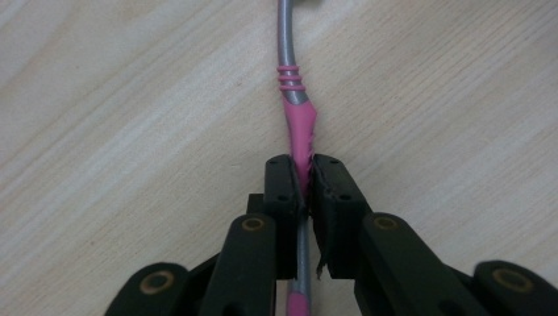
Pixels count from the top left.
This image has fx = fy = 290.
What is the depth value of the point at (503, 28)? Roughly is fine. 11 centimetres
How far does the camera sit from the point at (71, 134)? Roughly is fine. 11 centimetres
I need the depth offset of the point at (220, 140) relative to the point at (417, 282), please. Roughly is fine. 6 centimetres
In the actual world, the point at (220, 140) is how far from the point at (407, 100)? Roughly is fine. 7 centimetres
How far is the point at (328, 116) from me, looking through this camera? Roughly is fine. 11 centimetres
